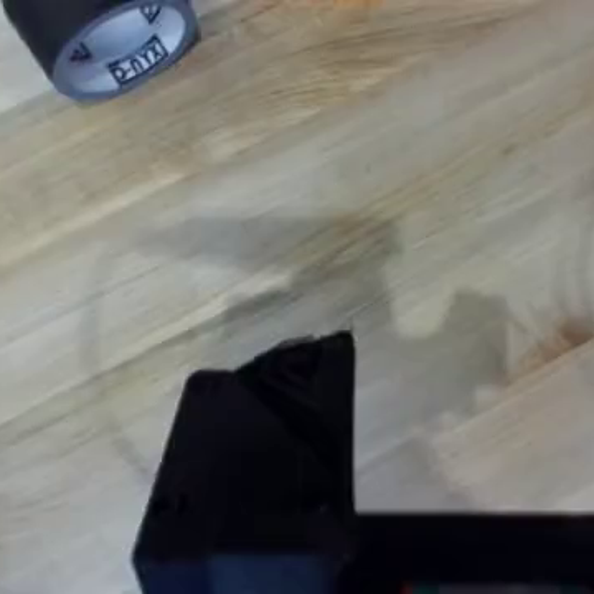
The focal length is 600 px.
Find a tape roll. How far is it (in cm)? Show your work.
Pixel: (104, 43)
Endpoints: (30, 50), (187, 50)
Size in the image = 187 - 30 = 157 px
Real size ~ 9.4 cm
Distance from the camera = focal length * real size / size in the image = 600 * 9.4 / 157 = 35.9 cm
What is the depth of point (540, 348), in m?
0.42
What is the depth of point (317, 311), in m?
0.41
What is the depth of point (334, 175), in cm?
41.2
